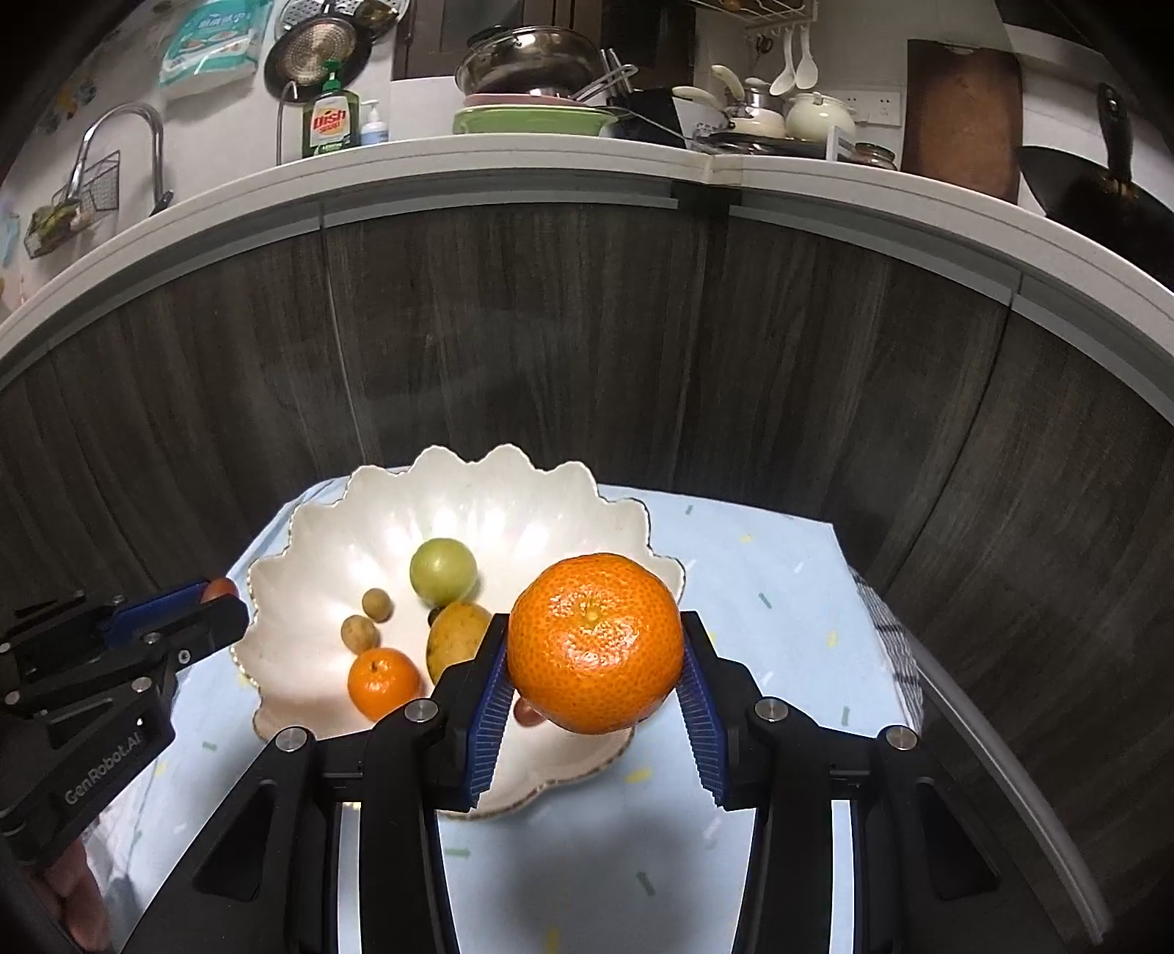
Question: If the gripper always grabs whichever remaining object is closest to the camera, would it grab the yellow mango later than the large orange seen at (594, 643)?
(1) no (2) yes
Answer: 2

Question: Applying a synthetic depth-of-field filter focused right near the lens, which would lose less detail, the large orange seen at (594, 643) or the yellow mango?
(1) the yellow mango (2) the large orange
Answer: 2

